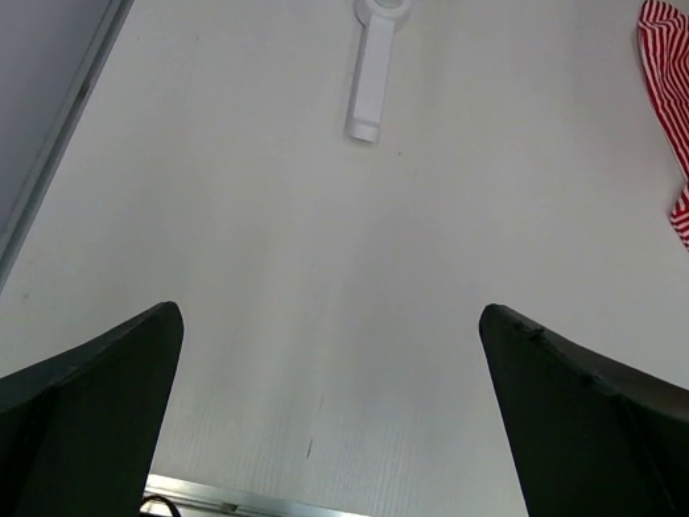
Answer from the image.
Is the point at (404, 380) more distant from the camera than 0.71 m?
No.
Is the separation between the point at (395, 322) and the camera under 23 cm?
No.
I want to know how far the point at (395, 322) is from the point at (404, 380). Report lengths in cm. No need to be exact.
About 5 cm.
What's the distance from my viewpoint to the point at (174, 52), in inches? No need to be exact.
About 21 in.
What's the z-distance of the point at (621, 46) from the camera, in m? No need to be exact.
About 0.64 m.
